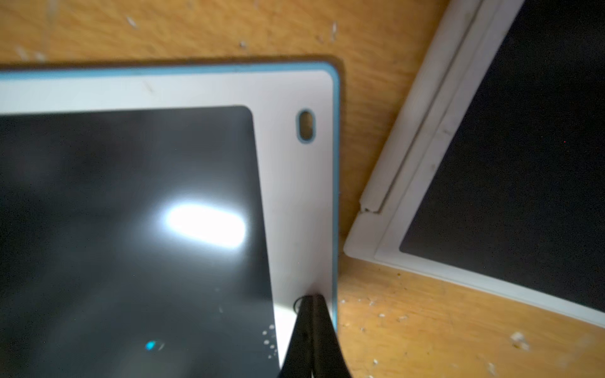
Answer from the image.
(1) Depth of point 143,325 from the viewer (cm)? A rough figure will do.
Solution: 10 centimetres
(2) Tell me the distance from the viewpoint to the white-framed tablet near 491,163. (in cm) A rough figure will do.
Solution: 8 centimetres
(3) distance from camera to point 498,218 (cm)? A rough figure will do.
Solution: 9 centimetres
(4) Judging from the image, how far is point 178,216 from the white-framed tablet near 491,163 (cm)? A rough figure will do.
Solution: 12 centimetres
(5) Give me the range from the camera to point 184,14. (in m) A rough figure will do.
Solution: 0.06 metres
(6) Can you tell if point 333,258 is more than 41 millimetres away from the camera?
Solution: Yes
